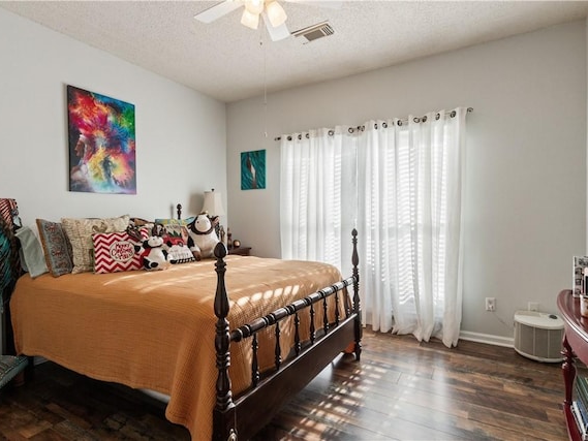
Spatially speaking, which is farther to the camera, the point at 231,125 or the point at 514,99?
the point at 231,125

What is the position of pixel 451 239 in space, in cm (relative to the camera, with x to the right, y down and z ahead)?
(144, 17, 295)

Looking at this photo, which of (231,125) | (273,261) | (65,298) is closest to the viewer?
(65,298)

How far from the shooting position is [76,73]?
291 centimetres

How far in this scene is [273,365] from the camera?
5.79 feet

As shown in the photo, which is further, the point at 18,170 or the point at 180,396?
the point at 18,170

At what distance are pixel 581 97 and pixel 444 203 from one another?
51.0 inches

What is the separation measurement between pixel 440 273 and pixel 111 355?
8.94 ft

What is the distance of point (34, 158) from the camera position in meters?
2.63

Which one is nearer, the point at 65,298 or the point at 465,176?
the point at 65,298

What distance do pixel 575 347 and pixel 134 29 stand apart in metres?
3.54

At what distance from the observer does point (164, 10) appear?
244 centimetres

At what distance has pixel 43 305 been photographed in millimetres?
2159

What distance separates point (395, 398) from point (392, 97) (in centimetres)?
276

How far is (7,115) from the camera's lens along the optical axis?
8.15 ft

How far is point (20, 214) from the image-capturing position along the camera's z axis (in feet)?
8.35

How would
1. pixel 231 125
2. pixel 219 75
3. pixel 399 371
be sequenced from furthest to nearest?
pixel 231 125 → pixel 219 75 → pixel 399 371

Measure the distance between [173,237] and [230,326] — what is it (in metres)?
1.66

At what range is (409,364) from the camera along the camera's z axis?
8.41 feet

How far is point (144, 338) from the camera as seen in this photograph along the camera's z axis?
1.66 meters

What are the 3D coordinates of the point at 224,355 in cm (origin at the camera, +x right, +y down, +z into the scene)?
(-29, 57, 139)

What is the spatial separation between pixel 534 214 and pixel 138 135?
381 centimetres

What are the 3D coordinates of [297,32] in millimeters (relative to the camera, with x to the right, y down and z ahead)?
(27, -1565, 2710)
